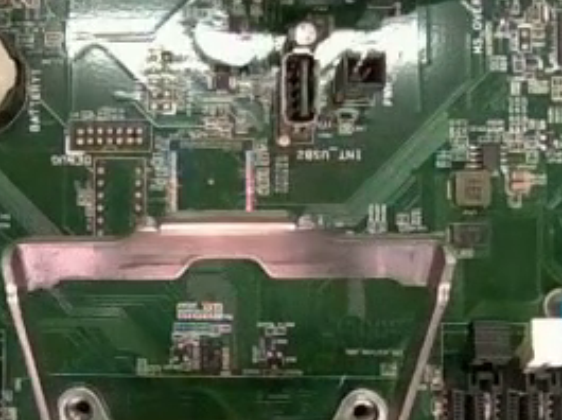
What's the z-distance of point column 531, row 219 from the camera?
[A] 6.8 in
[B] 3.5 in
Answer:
[A] 6.8 in
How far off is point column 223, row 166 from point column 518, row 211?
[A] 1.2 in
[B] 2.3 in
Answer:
[B] 2.3 in
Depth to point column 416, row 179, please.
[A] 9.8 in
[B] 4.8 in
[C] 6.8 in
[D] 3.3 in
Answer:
[C] 6.8 in
